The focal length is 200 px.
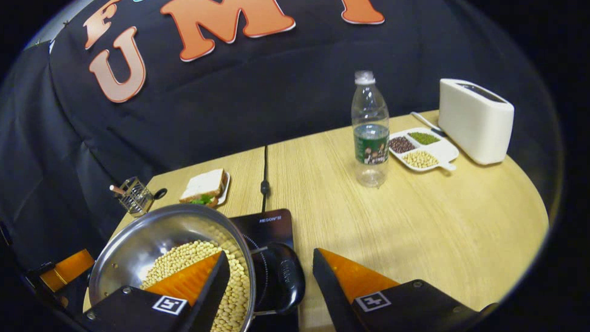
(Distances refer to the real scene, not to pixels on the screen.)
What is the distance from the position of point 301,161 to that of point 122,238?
1.424ft

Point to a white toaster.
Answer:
(474,121)

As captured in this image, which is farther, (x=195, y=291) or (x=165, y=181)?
(x=165, y=181)

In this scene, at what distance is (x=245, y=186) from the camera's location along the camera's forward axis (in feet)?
1.49

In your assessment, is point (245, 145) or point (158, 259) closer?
point (158, 259)

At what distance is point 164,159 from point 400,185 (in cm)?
82.5

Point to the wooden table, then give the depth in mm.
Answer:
(424,232), 231 mm

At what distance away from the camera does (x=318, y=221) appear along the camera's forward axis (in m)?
0.32

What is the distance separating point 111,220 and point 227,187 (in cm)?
71.6

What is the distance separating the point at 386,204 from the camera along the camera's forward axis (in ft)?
1.02

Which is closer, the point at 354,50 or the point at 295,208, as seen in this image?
the point at 295,208

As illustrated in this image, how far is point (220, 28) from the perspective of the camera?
1.357ft

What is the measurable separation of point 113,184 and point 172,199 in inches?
21.24

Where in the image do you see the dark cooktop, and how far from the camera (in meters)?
[266,226], 0.269 meters

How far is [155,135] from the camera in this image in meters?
0.60

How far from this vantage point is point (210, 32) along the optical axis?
1.361 feet

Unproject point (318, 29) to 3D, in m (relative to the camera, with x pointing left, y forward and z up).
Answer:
(-0.094, 0.463, 0.481)

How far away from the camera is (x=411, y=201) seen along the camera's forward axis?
11.73 inches

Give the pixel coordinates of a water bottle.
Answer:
[370,129]

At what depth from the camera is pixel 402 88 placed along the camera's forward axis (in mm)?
610

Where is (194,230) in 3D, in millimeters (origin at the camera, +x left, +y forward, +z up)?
(133, 225, -100)
